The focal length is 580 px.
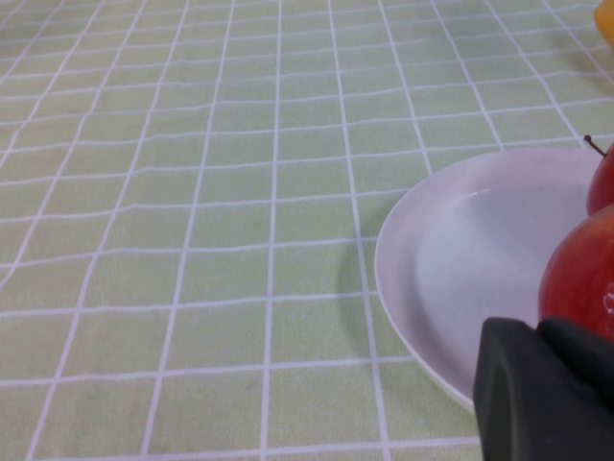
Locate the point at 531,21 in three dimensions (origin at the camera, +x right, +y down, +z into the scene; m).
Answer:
(0.194, -0.189, 0.500)

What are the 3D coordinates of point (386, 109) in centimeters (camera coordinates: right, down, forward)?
(5.9, -9.6, 41.6)

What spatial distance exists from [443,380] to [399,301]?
54mm

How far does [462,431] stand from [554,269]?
0.07 m

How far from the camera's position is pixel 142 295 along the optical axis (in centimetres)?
29.9

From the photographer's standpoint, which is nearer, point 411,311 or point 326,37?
point 411,311

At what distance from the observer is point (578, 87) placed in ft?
1.36

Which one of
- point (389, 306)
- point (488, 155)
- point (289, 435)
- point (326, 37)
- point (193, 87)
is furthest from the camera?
point (326, 37)

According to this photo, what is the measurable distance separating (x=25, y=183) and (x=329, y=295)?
224mm

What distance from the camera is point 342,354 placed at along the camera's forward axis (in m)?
0.26

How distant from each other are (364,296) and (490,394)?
0.18 m

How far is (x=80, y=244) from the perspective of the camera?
1.091ft

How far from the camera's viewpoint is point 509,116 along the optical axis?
39.5 centimetres

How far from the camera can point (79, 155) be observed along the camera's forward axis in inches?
15.85

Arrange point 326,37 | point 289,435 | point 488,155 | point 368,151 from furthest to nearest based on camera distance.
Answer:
point 326,37
point 368,151
point 488,155
point 289,435

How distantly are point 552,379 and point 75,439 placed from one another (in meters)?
0.21

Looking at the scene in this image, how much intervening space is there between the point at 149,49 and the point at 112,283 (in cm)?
29.3

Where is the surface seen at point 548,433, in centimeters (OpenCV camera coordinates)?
(3.0, 2.3, 7.1)

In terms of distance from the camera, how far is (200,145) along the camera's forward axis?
400mm

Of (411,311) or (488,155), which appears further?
(488,155)

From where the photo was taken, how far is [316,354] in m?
0.26

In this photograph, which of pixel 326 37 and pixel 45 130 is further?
pixel 326 37

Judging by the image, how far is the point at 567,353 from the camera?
95 mm
